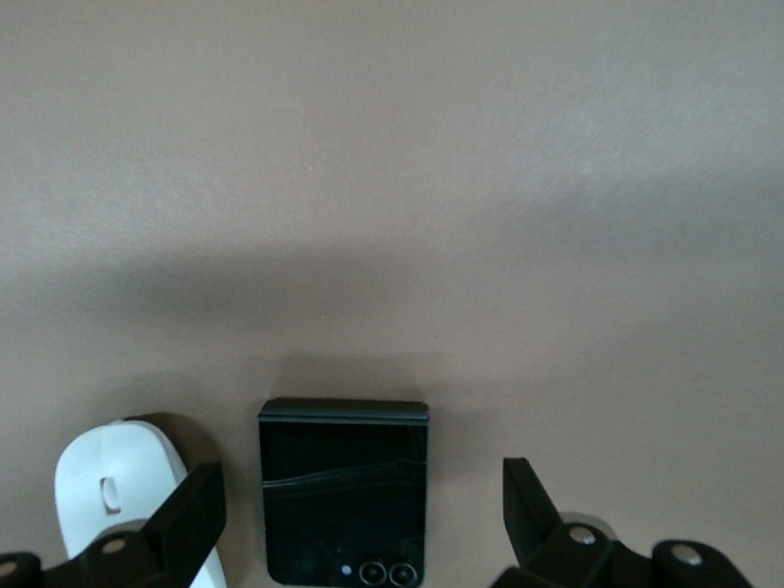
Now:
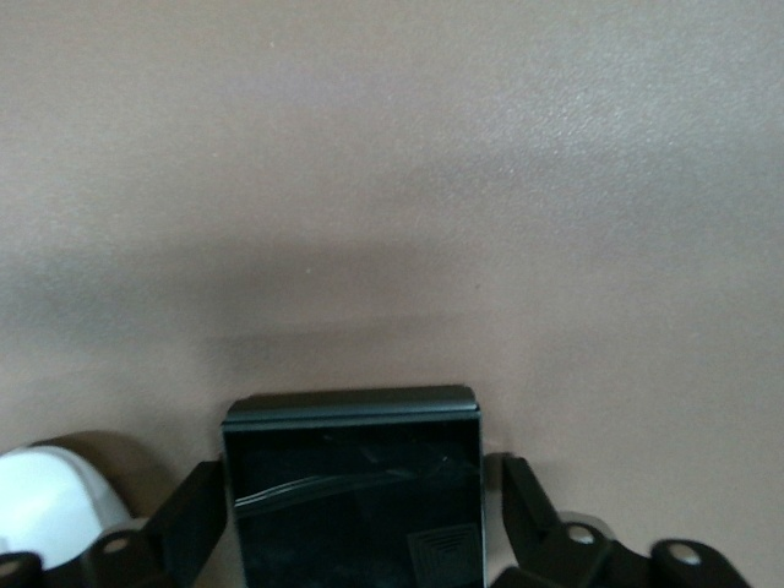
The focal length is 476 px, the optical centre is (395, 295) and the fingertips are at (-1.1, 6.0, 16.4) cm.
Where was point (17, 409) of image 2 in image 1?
[118, 393]
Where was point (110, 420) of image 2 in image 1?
[180, 406]
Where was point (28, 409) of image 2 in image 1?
[125, 394]
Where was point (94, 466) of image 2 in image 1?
[169, 437]
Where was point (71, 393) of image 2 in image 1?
[154, 383]
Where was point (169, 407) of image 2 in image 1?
[220, 400]
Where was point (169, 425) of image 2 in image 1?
[219, 413]
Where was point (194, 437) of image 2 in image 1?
[236, 423]
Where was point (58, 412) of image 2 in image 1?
[144, 396]
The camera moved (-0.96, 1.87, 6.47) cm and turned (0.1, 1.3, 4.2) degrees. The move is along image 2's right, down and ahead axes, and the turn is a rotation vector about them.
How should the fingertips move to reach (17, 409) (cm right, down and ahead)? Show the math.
In image 1: (118, 393)
Lens distortion: small
With the camera's turn undone = (118, 393) rotated by (-0.1, -1.3, -4.2) degrees = (111, 416)
Parallax in x = 111 - 17 = 94 px
Pixels from centre = 111 - 395 = -284 px
Depth = (focal length · move right - pixels from centre · move ahead) / parallax = (476 · (-0.96) - (-284) · 6.47) / 94 = (-456.96 - (-1837.48)) / 94 = 1380.52 / 94 = 14.7 cm
Right of the camera = (x - centre x) · depth / focal length = (17 - 395) · 14.7 / 476 = -11.7 cm
Down from the camera = (y - centre y) · depth / focal length = (409 - 295) · 14.7 / 476 = 3.5 cm
Offset = (right, down, depth) - fingertips = (-11.7, 3.5, 14.7) - (-1.1, 6.0, 16.4) = (-10.6, -2.5, -1.7) cm
Is that point where the fingertips would close? no
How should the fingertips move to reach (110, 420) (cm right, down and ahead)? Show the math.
In image 1: (180, 406)
Lens distortion: small
With the camera's turn undone = (180, 406) rotated by (-0.1, -1.3, -4.2) degrees = (176, 424)
Parallax in x = 176 - 110 = 66 px
Pixels from centre = 176 - 395 = -219 px
Depth = (focal length · move right - pixels from centre · move ahead) / parallax = (476 · (-0.96) - (-219) · 6.47) / 66 = (-456.96 - (-1416.93)) / 66 = 959.97 / 66 = 14.5 cm
Right of the camera = (x - centre x) · depth / focal length = (110 - 395) · 14.5 / 476 = -8.7 cm
Down from the camera = (y - centre y) · depth / focal length = (420 - 295) · 14.5 / 476 = 3.8 cm
Offset = (right, down, depth) - fingertips = (-8.7, 3.8, 14.5) - (-1.1, 6.0, 16.4) = (-7.6, -2.2, -1.9) cm
Is that point where the fingertips would close? no
